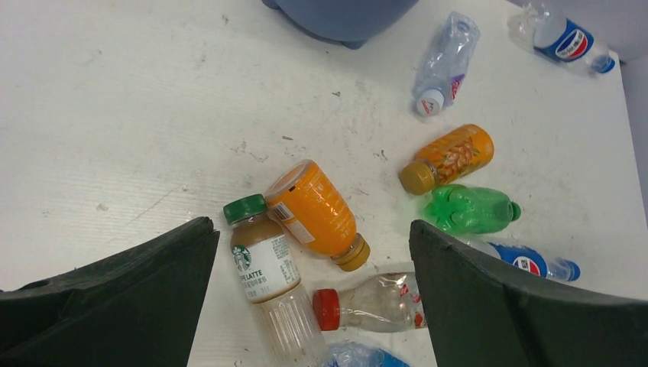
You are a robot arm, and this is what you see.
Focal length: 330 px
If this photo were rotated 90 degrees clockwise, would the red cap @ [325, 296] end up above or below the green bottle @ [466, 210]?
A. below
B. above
B
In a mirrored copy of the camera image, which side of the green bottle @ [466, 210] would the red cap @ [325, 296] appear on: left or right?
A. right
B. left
A
